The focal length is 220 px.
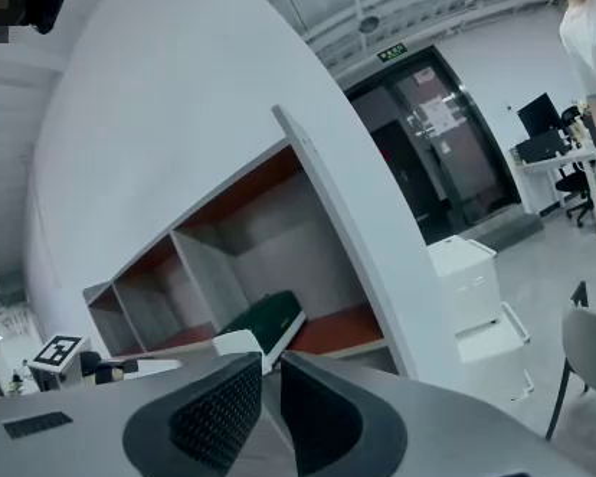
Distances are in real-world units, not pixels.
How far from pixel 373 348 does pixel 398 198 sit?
236 millimetres

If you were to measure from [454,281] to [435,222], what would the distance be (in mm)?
2446

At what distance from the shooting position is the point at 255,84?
38.6 centimetres

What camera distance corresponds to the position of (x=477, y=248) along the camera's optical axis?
765 millimetres

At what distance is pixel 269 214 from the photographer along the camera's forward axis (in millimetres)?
416

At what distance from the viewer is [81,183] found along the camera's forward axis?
67.4 cm

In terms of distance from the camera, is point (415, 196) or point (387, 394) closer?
point (387, 394)

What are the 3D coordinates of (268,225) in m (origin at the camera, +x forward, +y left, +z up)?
(0.421, 0.057, 0.025)

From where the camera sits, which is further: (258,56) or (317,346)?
(258,56)

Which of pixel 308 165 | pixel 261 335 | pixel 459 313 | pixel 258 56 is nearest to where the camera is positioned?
pixel 308 165

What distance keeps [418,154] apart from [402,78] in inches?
43.72

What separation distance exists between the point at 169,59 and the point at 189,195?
406mm

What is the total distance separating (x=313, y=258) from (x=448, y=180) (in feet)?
10.01

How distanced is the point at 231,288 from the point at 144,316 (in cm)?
31.9

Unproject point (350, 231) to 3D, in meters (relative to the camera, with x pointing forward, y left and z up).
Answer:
(0.269, -0.066, 0.009)

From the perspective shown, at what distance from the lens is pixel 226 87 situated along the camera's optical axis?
1.327 feet

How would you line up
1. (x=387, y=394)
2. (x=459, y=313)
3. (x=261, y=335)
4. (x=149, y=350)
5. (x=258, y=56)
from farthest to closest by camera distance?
(x=459, y=313), (x=149, y=350), (x=258, y=56), (x=261, y=335), (x=387, y=394)

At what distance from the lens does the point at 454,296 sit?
0.72 m

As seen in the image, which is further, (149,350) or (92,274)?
(92,274)

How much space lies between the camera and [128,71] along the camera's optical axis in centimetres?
49.7

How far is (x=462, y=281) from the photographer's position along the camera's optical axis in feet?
2.29

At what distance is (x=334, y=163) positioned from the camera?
36.8 cm

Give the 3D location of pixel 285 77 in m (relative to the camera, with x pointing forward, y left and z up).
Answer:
(0.367, 0.019, 0.314)
